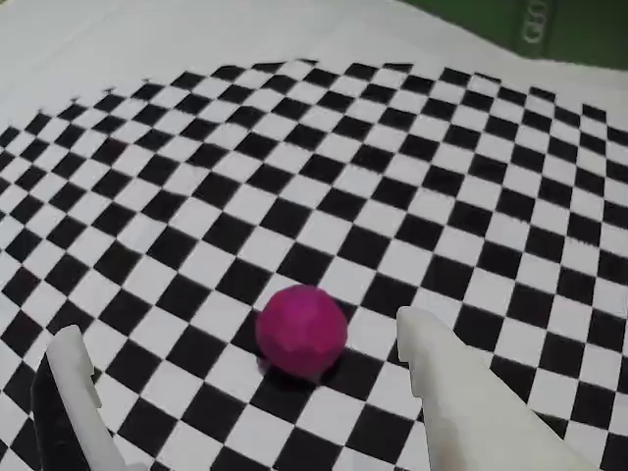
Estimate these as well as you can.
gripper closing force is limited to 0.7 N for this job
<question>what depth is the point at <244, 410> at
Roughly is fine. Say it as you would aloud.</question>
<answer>seven inches</answer>
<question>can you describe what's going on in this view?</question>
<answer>a bright pink, roundish faceted object sits on a black and white checkered surface. two pale gripper fingers reach in from the bottom on either side of it. past the checks there's a plain white area, with something green at the top right.</answer>
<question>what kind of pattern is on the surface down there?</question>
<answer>black and white checks</answer>
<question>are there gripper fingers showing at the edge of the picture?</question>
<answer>yes, two of them</answer>
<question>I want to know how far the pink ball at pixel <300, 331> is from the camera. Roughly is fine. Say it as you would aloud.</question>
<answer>seven inches</answer>
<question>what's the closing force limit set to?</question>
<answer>0.7 N</answer>
